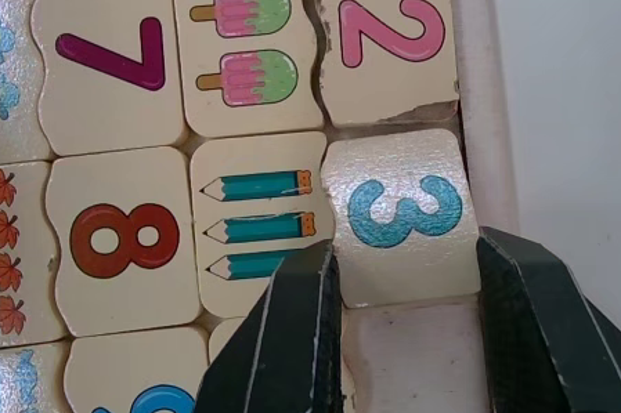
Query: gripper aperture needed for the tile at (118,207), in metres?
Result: Approximately 0.025 m.
